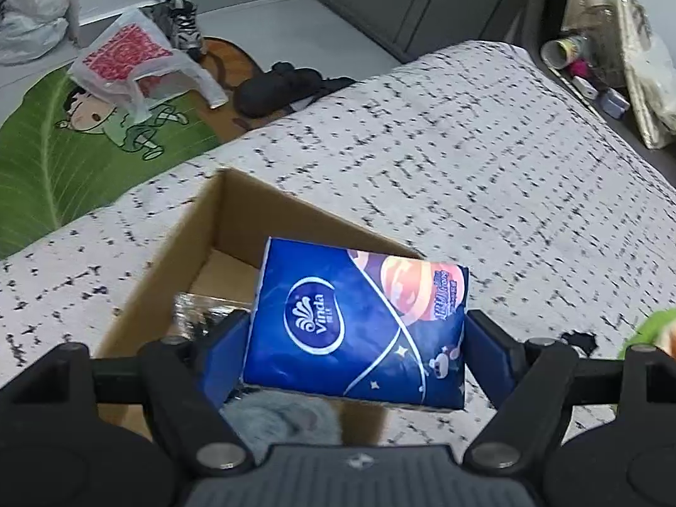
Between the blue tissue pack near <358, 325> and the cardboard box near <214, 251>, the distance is 26.0 cm.
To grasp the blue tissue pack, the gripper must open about 6.5 cm.
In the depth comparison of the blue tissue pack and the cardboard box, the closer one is the blue tissue pack.
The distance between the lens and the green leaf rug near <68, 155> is 88.9 cm.
